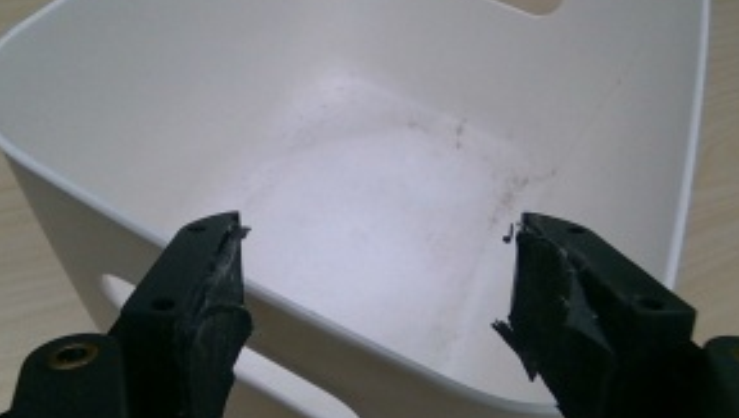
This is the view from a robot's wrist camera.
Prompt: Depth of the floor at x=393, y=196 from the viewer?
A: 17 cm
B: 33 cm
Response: B

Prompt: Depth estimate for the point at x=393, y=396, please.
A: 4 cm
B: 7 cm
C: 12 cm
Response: C

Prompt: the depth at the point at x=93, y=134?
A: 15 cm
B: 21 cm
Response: B

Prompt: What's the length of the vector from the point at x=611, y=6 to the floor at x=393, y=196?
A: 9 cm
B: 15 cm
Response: B

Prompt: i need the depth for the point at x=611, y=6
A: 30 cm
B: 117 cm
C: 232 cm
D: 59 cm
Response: A

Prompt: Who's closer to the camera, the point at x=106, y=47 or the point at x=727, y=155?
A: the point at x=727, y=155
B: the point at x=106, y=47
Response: B

